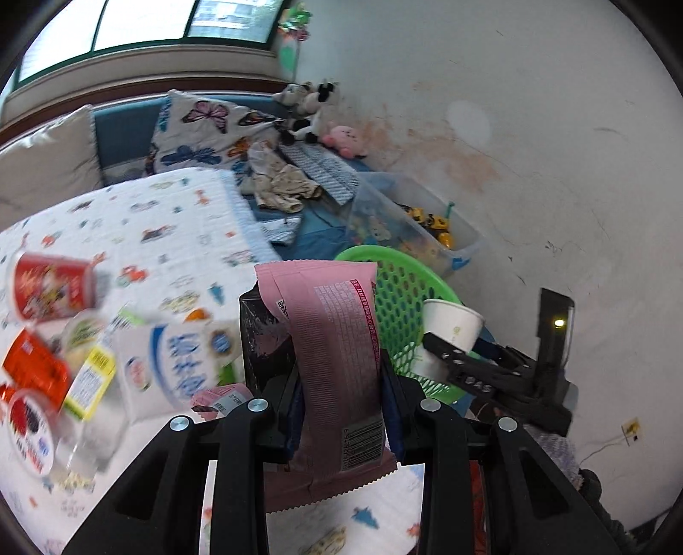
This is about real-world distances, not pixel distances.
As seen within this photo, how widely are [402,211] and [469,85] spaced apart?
60.7 centimetres

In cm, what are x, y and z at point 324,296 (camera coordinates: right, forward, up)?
(-0.7, 10.8, -0.2)

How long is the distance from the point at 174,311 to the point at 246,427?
0.795 ft

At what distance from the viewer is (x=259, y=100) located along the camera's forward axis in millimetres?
1006

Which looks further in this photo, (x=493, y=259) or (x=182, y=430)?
(x=493, y=259)

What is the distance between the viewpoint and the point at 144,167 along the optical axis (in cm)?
78.6

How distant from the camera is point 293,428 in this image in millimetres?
77

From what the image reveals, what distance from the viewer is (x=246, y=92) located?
109.9cm

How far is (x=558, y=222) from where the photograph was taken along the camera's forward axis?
62.5 cm

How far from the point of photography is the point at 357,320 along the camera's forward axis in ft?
0.35

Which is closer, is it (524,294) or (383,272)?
(383,272)

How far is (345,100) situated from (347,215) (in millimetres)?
670

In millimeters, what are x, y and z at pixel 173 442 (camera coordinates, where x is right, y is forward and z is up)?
(-48, 55, -44)

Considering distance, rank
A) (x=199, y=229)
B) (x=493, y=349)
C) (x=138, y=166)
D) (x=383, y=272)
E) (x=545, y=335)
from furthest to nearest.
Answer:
(x=138, y=166)
(x=383, y=272)
(x=199, y=229)
(x=493, y=349)
(x=545, y=335)

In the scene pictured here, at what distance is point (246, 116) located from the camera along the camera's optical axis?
3.051ft

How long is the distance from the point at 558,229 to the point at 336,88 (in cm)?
111.5

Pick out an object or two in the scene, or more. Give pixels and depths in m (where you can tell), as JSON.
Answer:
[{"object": "bed", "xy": [171, 222], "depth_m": 0.332}, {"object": "basket", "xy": [401, 290], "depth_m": 0.492}, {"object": "red cup", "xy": [51, 286]}, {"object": "milk carton", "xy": [179, 363], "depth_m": 0.156}, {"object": "pink wrapper", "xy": [337, 342], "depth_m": 0.103}]

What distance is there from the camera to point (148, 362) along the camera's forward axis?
0.14 m
